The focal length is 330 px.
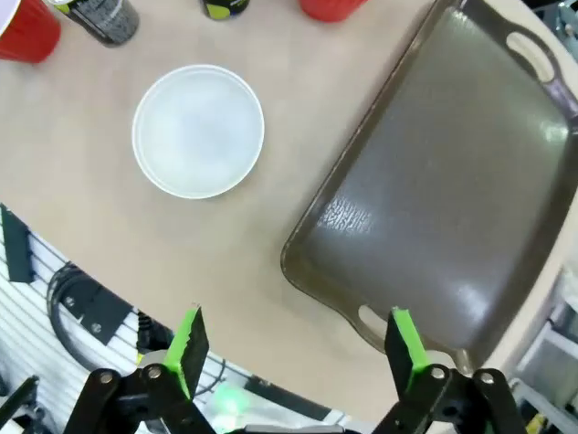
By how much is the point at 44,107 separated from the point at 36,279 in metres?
0.33

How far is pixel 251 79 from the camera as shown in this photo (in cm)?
30.2

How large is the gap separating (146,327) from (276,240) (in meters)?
0.27

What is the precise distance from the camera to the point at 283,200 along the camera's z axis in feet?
1.04

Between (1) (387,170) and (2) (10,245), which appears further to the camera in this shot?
(2) (10,245)

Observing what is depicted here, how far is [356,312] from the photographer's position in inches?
12.69

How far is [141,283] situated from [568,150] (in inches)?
22.00

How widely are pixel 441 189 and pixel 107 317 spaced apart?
50.5 centimetres

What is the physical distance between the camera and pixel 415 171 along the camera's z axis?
32.1 cm

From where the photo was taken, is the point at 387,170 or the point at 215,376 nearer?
the point at 387,170

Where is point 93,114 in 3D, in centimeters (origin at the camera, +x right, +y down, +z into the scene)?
(-20.4, -10.8, 29.4)

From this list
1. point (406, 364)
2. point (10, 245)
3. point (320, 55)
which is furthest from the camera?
point (10, 245)

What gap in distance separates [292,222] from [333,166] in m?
0.07

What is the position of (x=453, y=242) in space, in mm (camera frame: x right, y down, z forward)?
(181, 27, 334)

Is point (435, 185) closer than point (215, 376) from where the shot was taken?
Yes

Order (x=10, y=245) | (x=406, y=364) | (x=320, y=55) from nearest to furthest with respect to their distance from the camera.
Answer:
(x=406, y=364) → (x=320, y=55) → (x=10, y=245)

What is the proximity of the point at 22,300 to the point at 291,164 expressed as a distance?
0.55 metres

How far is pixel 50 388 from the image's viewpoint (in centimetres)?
46.9

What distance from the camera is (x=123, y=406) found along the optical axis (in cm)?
8.1

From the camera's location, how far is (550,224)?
33.4 cm

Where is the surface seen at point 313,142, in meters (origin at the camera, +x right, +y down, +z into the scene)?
(0.024, -0.072, 0.313)

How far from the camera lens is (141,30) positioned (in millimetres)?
287

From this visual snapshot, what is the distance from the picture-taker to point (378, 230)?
1.067ft
